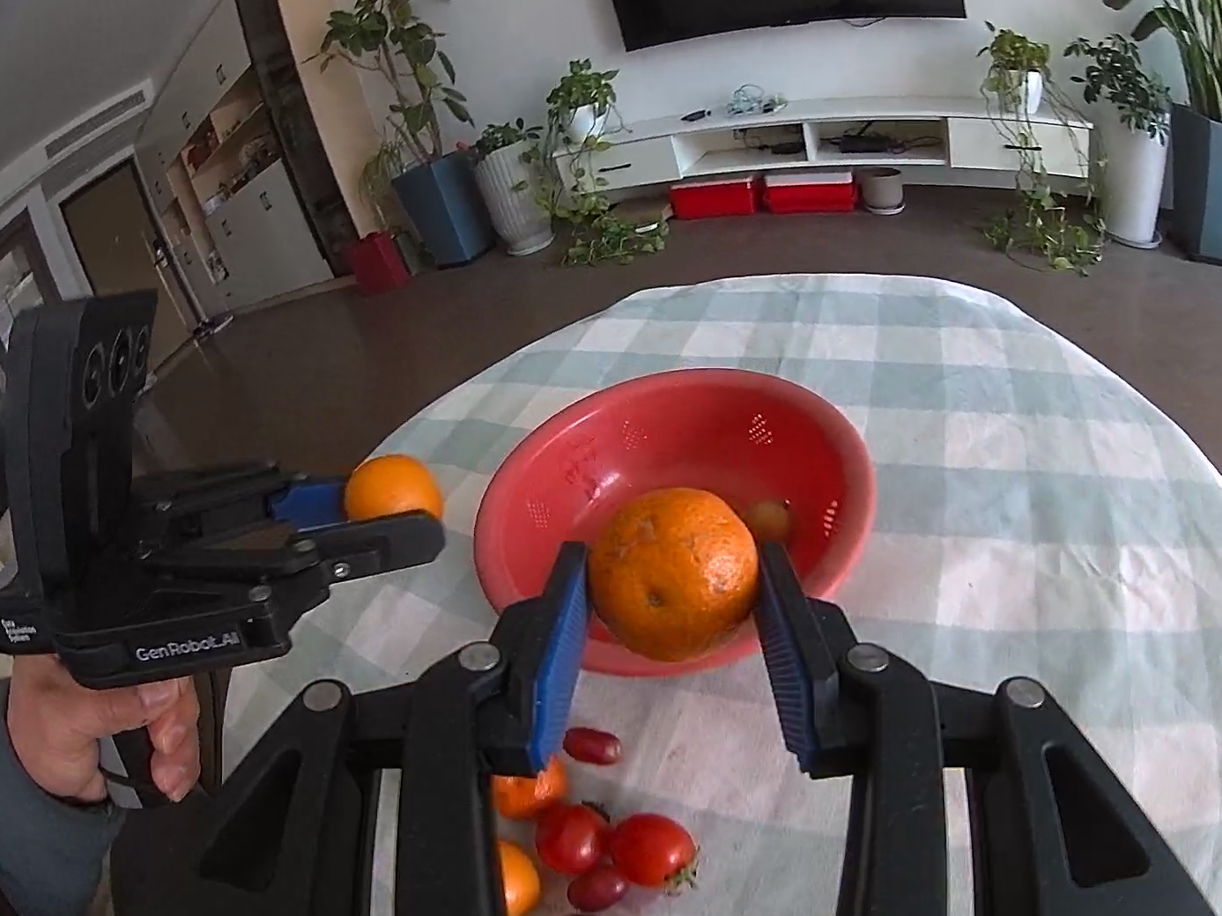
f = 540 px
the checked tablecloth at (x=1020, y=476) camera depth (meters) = 0.273
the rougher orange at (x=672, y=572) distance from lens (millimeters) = 102
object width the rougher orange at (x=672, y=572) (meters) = 0.035
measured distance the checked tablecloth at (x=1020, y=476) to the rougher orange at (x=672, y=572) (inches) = 10.7
